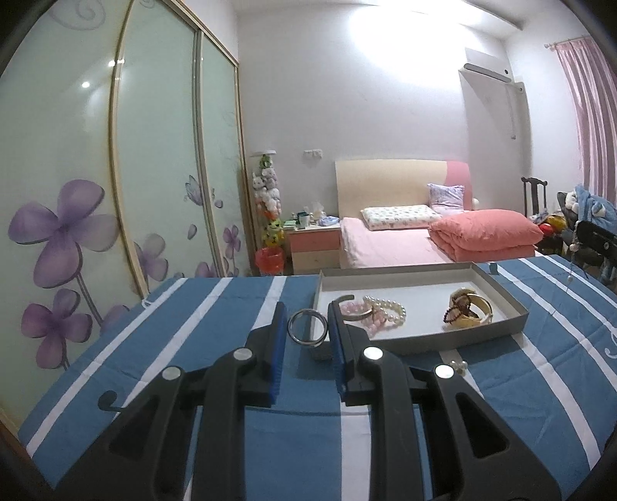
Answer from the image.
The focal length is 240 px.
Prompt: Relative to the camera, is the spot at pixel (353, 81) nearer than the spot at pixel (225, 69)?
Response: No

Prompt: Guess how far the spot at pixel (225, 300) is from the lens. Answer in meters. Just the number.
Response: 0.44

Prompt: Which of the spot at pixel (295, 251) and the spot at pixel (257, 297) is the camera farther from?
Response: spot at pixel (295, 251)

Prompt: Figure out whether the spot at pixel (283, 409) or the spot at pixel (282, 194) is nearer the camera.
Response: spot at pixel (283, 409)

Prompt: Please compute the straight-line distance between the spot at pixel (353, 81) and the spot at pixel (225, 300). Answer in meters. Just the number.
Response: 2.35

